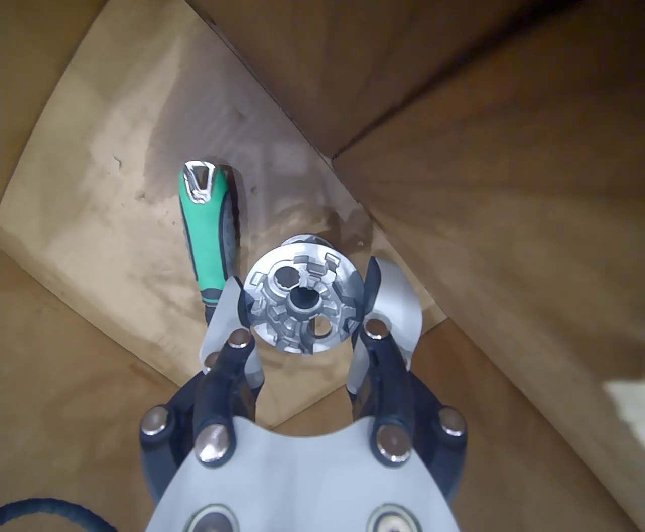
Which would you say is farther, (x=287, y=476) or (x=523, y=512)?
(x=523, y=512)

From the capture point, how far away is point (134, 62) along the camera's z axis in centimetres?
12.3

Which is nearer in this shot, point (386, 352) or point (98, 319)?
point (386, 352)

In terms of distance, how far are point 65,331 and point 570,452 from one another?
306 millimetres

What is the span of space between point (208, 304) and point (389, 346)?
0.124 meters

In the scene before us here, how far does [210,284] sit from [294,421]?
156mm

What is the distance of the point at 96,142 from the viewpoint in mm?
138

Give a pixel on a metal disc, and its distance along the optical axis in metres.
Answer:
(275, 308), 0.114 metres

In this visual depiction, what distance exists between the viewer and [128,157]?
0.142 meters

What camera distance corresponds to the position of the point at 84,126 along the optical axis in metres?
0.135

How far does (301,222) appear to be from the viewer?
0.158 m

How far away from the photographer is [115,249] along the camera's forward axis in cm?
16.4

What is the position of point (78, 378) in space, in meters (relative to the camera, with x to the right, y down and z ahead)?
(-0.167, 0.079, 0.160)

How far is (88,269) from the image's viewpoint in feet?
0.556

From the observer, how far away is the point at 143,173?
0.146 metres

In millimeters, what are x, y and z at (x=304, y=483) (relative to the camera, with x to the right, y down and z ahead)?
(-3, 47, 51)

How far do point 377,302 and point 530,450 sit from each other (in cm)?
9.9

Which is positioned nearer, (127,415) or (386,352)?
(386,352)
